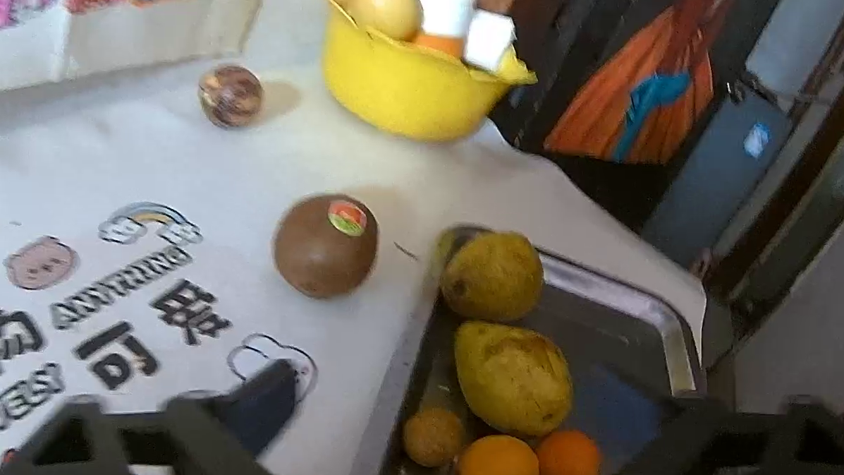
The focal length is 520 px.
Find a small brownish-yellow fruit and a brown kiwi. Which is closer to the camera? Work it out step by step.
Small brownish-yellow fruit: pixel (431, 434), depth ≈ 21.7 cm
Brown kiwi: pixel (326, 239), depth ≈ 25.5 cm
Depths: 21.7 < 25.5
Closer to the camera: small brownish-yellow fruit
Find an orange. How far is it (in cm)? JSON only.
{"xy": [498, 466], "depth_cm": 20.4}
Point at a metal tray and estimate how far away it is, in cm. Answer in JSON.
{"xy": [627, 348], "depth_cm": 34.8}
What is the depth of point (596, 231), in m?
0.506
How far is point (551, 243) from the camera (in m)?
0.444
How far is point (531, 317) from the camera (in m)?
0.341
